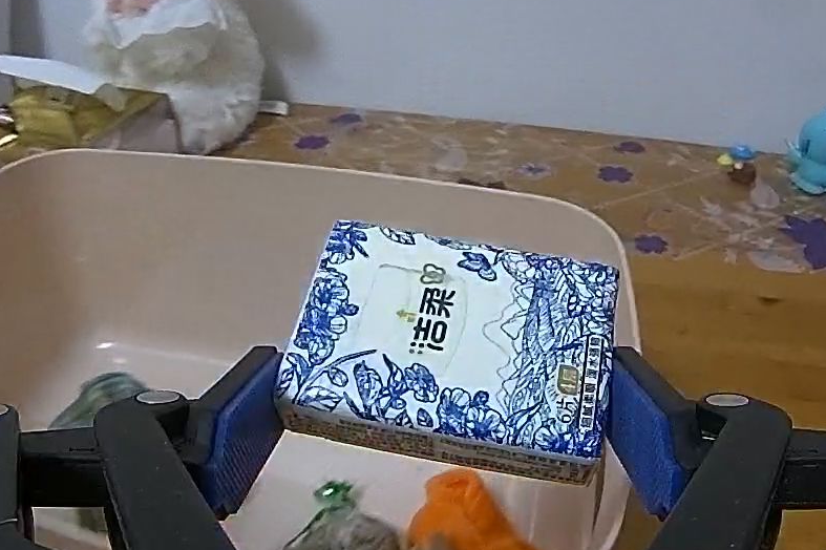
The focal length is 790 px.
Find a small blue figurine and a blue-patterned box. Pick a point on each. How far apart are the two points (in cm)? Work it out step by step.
Small blue figurine: pixel (820, 150), depth ~ 57.6 cm
Blue-patterned box: pixel (441, 348), depth ~ 13.3 cm
Difference across the image ~ 30.2 cm
Depth difference = 57.6 - 13.3 = 44.3 cm
Total distance = sqrt(difference across the image**2 + depth difference**2) = sqrt(30.2**2 + 44.3**2) = 53.6 cm
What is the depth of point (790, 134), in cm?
65.6
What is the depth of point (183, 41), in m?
0.585
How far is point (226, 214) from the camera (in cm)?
36.3
